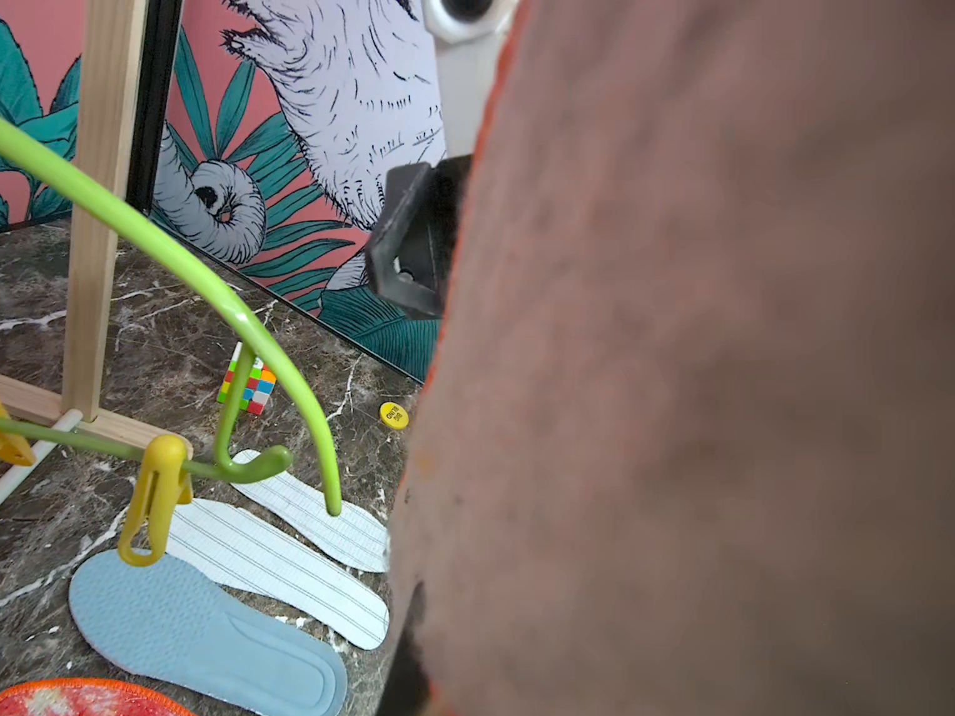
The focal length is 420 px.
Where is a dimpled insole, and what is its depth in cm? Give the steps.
Location: (157, 618)
Edge pixels: (70, 586), (346, 681)
Size in the image = √((346 − 70)² + (681 − 586)²) = 292 px
Real size ≈ 23.9 cm
Distance from the camera = focal length × real size / size in the image = 420 × 23.9 / 292 = 34.4 cm
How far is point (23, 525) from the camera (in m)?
0.354
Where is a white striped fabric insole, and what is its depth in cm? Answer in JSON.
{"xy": [232, 545], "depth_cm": 42.3}
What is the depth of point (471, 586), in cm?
6.3
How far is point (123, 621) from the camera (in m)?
0.338
